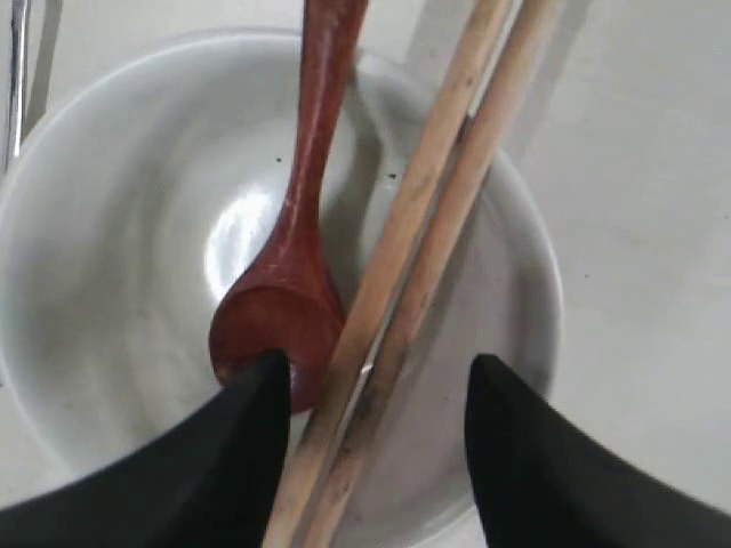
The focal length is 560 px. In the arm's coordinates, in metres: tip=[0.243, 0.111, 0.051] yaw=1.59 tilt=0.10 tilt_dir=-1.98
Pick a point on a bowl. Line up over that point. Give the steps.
Bowl: pixel (103, 228)
Going straight down, the gripper lands at: (375, 375)
Error right in the picture ≈ -0.073 m
Error up in the picture ≈ 0.027 m
Picture right, in the arm's axes = (cos(yaw), sin(yaw)) = (cos(1.59), sin(1.59)) = (-0.019, 1.000)
Picture up, in the arm's axes = (-sin(yaw), cos(yaw)) = (-1.000, -0.019)
Move = error right × picture right + error up × picture up = -0.073 × (-0.019, 1.000) + 0.027 × (-1.000, -0.019) = (-0.026, -0.074) m
Goal = tip + move = (0.243, 0.111) + (-0.026, -0.074) = (0.217, 0.037) m
Length of the move = √((-0.026)² + (-0.074)²) = 0.078 m
Lined up before moving (within 0.02 m)? 0.078 ≥ 0.02, so no
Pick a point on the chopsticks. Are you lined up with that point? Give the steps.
Chopsticks: pixel (440, 217)
Going straight down, the gripper lands at: (375, 375)
Error right in the picture ≈ 0.013 m
Error up in the picture ≈ 0.039 m
Picture right, in the arm's axes = (cos(yaw), sin(yaw)) = (cos(1.59), sin(1.59)) = (-0.019, 1.000)
Picture up, in the arm's axes = (-sin(yaw), cos(yaw)) = (-1.000, -0.019)
Move = error right × picture right + error up × picture up = 0.013 × (-0.019, 1.000) + 0.039 × (-1.000, -0.019) = (-0.039, 0.012) m
Goal = tip + move = (0.243, 0.111) + (-0.039, 0.012) = (0.204, 0.123) m
Length of the move = √((-0.039)² + 0.012²) = 0.041 m
Lined up (within 0.02 m)? 0.041 ≥ 0.02, so no
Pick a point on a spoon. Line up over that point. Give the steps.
Spoon: pixel (286, 309)
Going straight down, the gripper lands at: (375, 375)
Error right in the picture ≈ -0.026 m
Error up in the picture ≈ 0.007 m
Picture right, in the arm's axes = (cos(yaw), sin(yaw)) = (cos(1.59), sin(1.59)) = (-0.019, 1.000)
Picture up, in the arm's axes = (-sin(yaw), cos(yaw)) = (-1.000, -0.019)
Move = error right × picture right + error up × picture up = -0.026 × (-0.019, 1.000) + 0.007 × (-1.000, -0.019) = (-0.007, -0.026) m
Goal = tip + move = (0.243, 0.111) + (-0.007, -0.026) = (0.236, 0.085) m
Length of the move = √((-0.007)² + (-0.026)²) = 0.027 m
Lined up before moving (within 0.02 m)? 0.027 ≥ 0.02, so no
